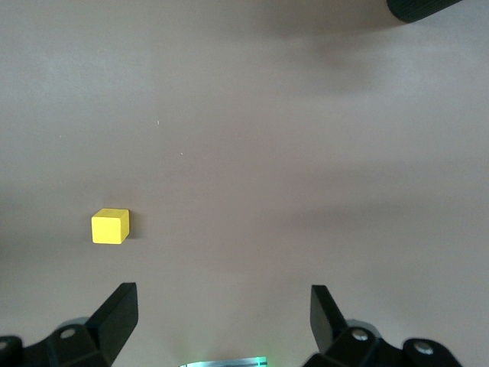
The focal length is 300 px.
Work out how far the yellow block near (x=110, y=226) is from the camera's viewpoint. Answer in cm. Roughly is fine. 51
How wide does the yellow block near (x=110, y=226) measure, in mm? 64
